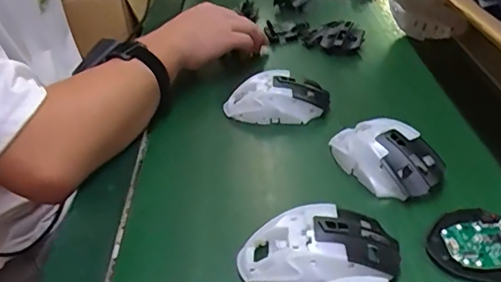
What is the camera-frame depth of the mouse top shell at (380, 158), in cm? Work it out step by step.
Edges: (356, 124), (426, 194)
Real size parallel to the image plane ≈ 8.9 cm
Size in pixels = √((426 − 356)² + (194 − 124)²) = 99 px
Focal length ≈ 500 px
Distance = focal length × real size / size in pixels = 500 × 8.9 / 99 = 44.9 cm
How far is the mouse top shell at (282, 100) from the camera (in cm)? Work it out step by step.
Edges: (223, 104), (329, 103)
Real size parallel to the image plane ≈ 11.5 cm
Size in pixels = √((329 − 223)² + (104 − 103)²) = 106 px
Distance = focal length × real size / size in pixels = 500 × 11.5 / 106 = 54.2 cm
